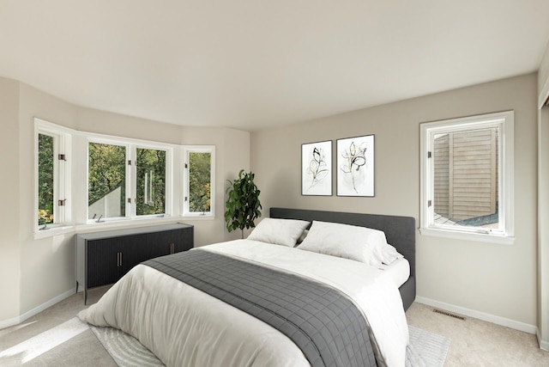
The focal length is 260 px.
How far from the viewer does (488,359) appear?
212 centimetres

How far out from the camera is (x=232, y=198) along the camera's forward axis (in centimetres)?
433

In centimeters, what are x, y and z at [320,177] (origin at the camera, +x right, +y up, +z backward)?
(69, 9, -400)

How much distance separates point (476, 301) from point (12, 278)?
4.79m

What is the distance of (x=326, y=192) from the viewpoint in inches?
155

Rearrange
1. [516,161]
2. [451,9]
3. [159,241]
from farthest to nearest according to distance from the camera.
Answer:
1. [159,241]
2. [516,161]
3. [451,9]

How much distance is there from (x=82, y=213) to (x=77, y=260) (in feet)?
2.02

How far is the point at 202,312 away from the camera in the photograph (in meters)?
1.79

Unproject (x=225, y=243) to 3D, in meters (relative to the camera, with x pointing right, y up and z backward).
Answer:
(-0.65, -0.79, -3.49)

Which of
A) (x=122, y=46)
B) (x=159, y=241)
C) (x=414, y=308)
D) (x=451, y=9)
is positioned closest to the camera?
(x=451, y=9)

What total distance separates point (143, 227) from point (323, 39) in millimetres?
3579

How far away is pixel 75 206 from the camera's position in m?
3.48

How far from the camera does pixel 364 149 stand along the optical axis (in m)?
3.55

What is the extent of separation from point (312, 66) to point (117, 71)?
1.77 m

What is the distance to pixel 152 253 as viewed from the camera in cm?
368

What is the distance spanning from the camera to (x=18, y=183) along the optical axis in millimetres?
2701

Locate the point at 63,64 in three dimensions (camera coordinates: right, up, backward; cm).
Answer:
(-183, 103, -229)

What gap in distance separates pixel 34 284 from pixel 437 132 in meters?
4.86

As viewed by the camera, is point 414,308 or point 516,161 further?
point 414,308

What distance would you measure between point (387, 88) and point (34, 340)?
13.7 feet

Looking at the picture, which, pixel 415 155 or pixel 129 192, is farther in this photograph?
pixel 129 192

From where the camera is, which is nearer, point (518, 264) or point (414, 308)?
point (518, 264)

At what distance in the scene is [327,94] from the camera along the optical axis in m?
3.01
